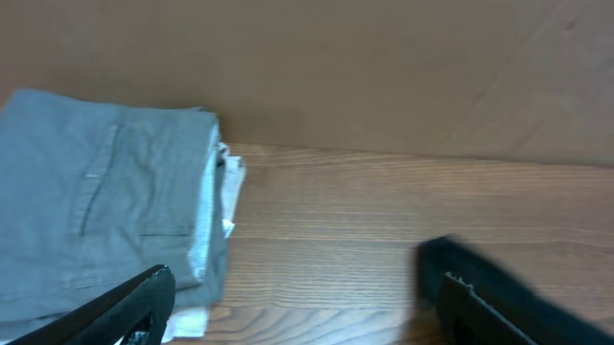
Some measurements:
[request] The spot at pixel [98, 257] — depth?
[reply] 28.6 cm.
[request] The folded grey garment at pixel [96, 192] — depth?
[reply] 31.4 cm.
[request] The brown wall at pixel [385, 66] — depth?
[reply] 38.1 cm.
[request] The spot at pixel [316, 297] — depth?
[reply] 38.3 cm.
[request] The spot at pixel [561, 293] — depth?
[reply] 42.3 cm.
[request] The spot at pixel [291, 298] — depth?
[reply] 38.0 cm.
[request] Work out how far the folded grey garment at pixel [96, 192] is from the brown wall at pixel [385, 66].
[reply] 35.1 cm.
[request] What's the camera depth reading for the spot at pixel [32, 23]?
[reply] 32.5 cm.
